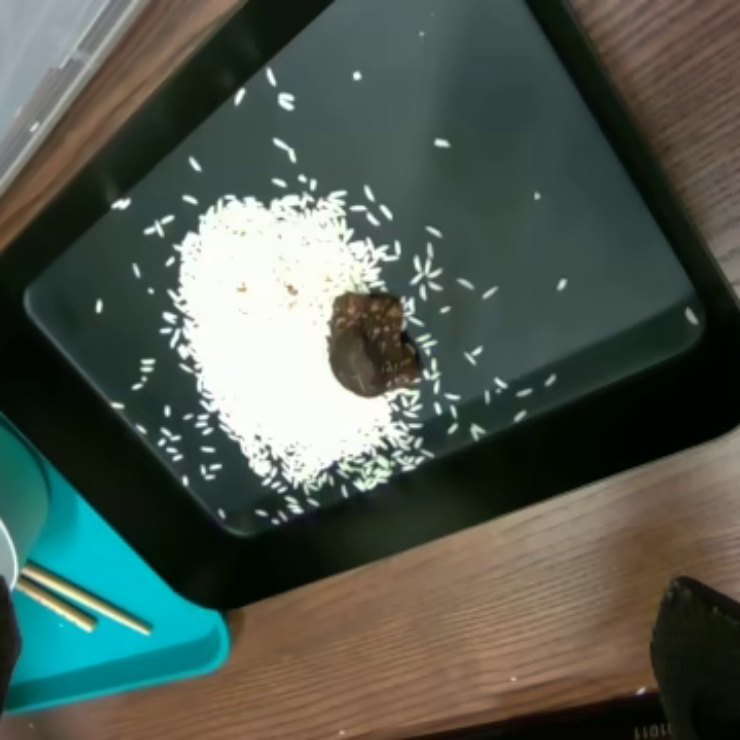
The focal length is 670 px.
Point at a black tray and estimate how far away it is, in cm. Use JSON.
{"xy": [662, 371], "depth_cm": 24.2}
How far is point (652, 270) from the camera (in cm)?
22.7
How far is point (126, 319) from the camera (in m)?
0.302
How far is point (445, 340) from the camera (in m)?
0.261
